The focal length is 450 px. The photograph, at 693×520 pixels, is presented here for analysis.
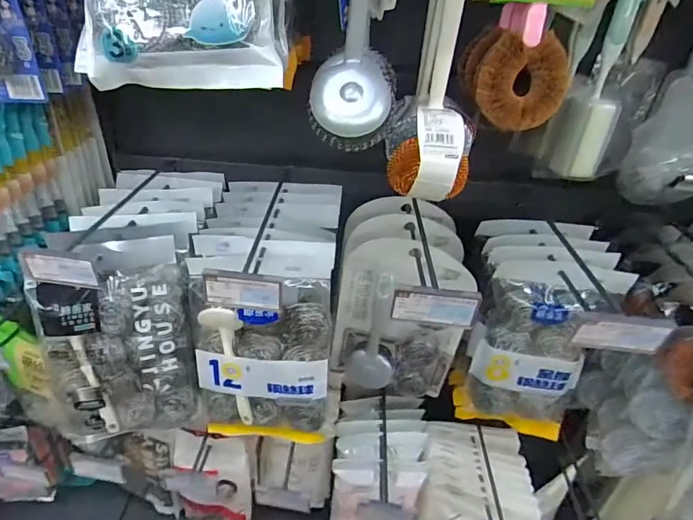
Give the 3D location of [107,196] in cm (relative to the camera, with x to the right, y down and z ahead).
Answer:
(-36.9, -9.8, 65.3)

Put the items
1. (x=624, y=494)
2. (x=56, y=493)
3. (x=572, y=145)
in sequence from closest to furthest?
(x=572, y=145) < (x=624, y=494) < (x=56, y=493)

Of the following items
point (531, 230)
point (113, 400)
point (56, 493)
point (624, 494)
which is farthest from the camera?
point (56, 493)

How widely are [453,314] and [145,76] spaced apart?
0.342m

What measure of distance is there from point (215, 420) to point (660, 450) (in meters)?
0.575

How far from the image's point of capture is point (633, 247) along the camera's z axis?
2.200 ft

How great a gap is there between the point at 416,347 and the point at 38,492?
0.809 m

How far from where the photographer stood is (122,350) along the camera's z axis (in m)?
0.561

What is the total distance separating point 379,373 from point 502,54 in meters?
0.475

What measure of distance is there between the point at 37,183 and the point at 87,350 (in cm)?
23.6

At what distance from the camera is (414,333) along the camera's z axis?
67.2 cm

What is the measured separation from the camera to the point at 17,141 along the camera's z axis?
0.518 m

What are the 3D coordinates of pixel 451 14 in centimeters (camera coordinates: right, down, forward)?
(9.5, -22.5, 40.7)

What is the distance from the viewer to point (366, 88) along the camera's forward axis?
38.0 centimetres

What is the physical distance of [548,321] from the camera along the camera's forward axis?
60.1 cm

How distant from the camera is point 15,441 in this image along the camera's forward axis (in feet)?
2.562

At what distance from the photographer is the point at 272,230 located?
59.6 cm

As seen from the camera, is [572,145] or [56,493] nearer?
[572,145]

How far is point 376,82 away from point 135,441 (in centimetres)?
71.5

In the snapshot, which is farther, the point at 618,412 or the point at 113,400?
the point at 618,412

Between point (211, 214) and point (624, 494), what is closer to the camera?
point (211, 214)

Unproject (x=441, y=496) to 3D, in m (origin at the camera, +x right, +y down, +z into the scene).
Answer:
(0.148, 0.375, 0.765)

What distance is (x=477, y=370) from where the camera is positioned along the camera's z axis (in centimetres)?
67.3
